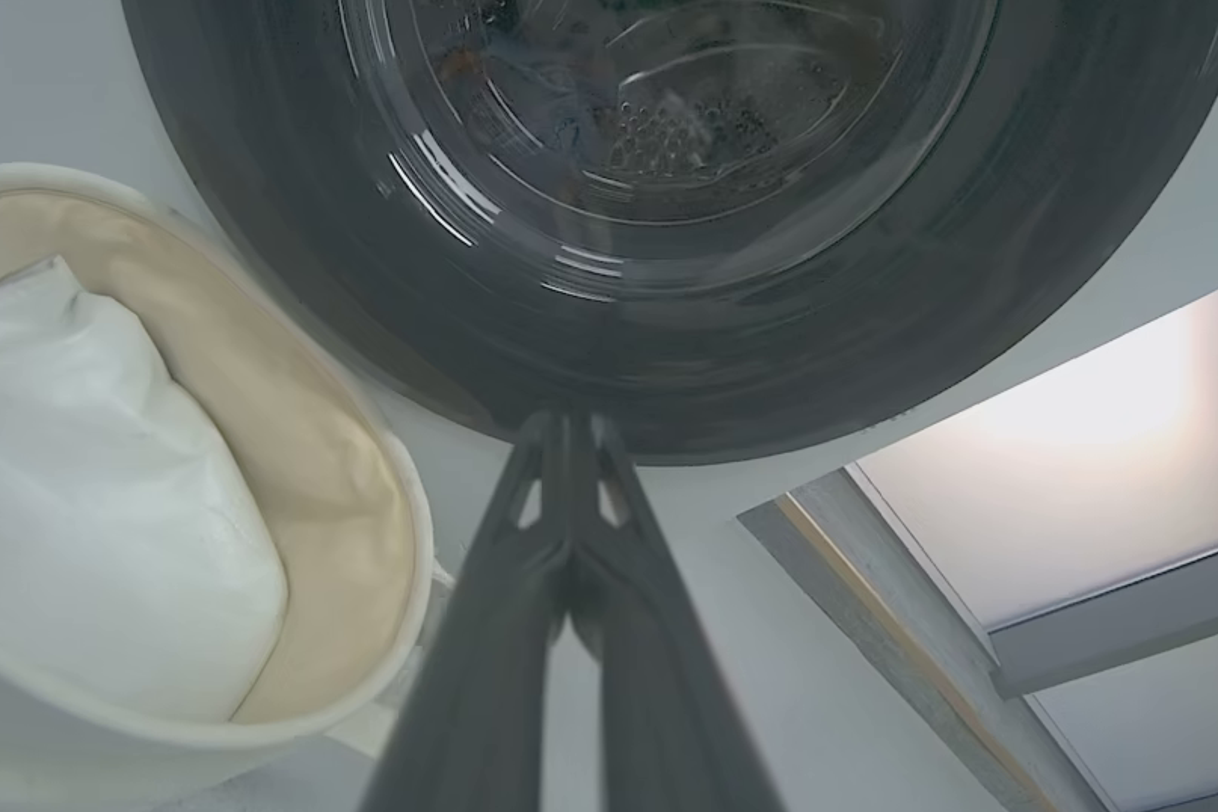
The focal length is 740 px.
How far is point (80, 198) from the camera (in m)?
0.411
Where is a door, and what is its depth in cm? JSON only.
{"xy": [230, 156], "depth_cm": 38.8}
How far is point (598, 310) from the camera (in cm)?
44.0
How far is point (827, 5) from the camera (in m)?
0.373
